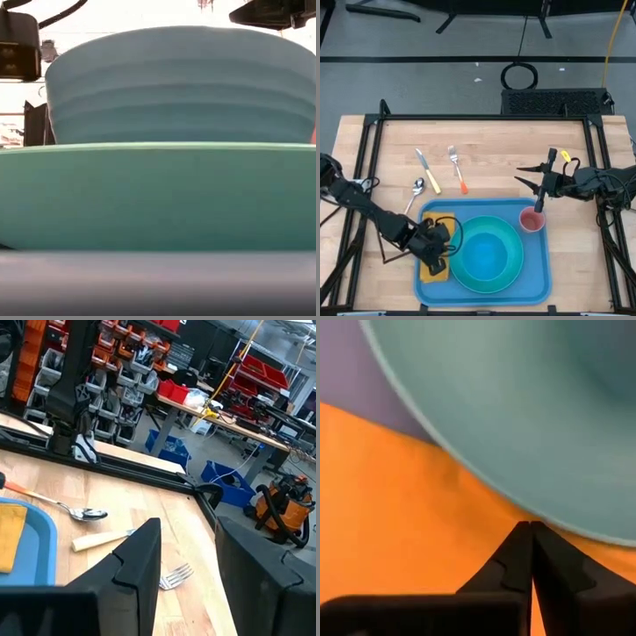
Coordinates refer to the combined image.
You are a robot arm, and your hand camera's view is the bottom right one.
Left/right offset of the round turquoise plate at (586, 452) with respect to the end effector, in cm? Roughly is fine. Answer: right 3
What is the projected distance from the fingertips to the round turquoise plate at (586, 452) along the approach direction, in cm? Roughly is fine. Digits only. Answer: 4
